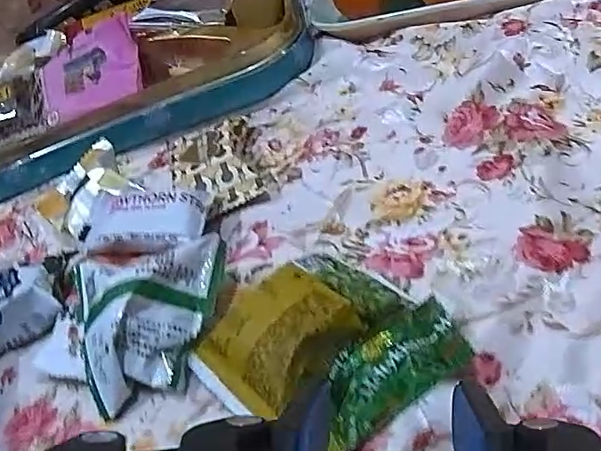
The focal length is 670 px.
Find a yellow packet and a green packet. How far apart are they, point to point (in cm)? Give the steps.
Yellow packet: pixel (281, 328), depth ≈ 20.9 cm
Green packet: pixel (420, 348), depth ≈ 19.8 cm
Gap in the image plane ≈ 4.4 cm
Depth gap = 20.9 − 19.8 = 1.1 cm
Straight-line distance = √(gap in the image plane² + depth gap²) = √(4.4² + 1.1²) = 4.5 cm
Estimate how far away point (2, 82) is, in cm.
36.8
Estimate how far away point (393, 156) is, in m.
0.30
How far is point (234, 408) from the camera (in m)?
0.21
